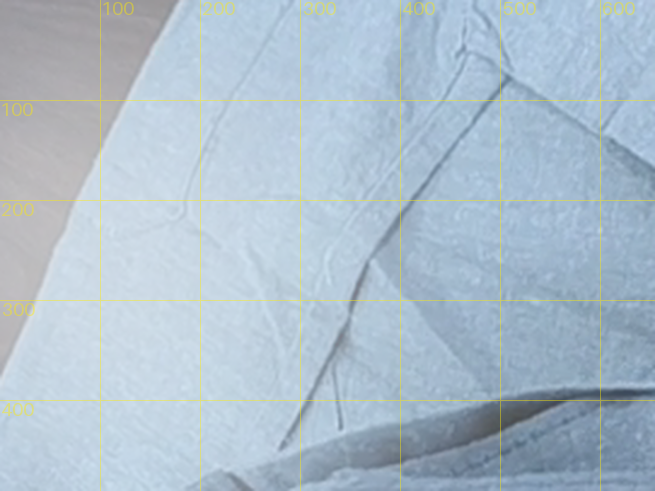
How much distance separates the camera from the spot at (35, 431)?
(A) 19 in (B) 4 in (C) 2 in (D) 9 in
D
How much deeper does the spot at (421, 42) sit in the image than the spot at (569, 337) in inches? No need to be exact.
1 in
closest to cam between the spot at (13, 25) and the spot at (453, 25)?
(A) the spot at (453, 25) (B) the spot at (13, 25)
A
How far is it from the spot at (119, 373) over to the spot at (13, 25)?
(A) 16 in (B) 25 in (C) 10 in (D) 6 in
D
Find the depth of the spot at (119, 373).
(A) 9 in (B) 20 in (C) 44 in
A
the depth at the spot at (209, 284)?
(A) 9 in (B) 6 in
A
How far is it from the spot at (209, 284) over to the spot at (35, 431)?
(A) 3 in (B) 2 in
A
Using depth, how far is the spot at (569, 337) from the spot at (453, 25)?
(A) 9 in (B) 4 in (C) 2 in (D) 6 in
B
